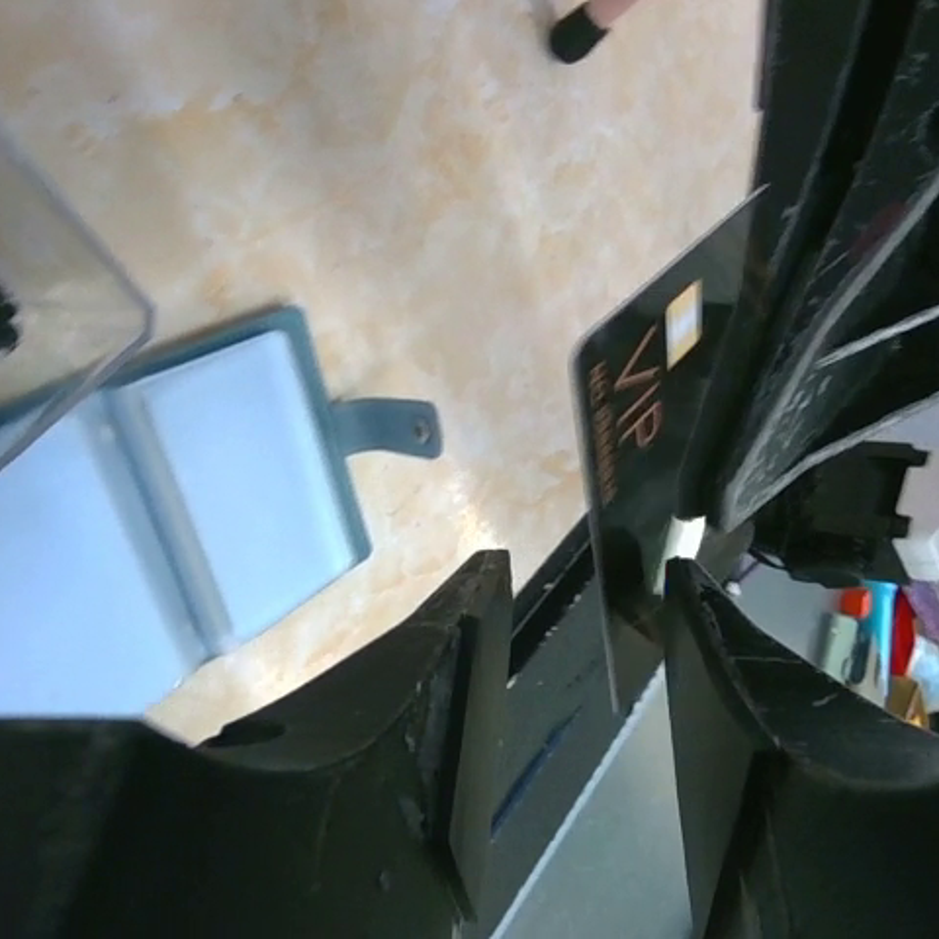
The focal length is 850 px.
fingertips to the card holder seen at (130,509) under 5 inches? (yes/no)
No

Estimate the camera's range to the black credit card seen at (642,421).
Roughly 5.2 inches

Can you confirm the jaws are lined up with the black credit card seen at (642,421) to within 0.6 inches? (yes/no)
No

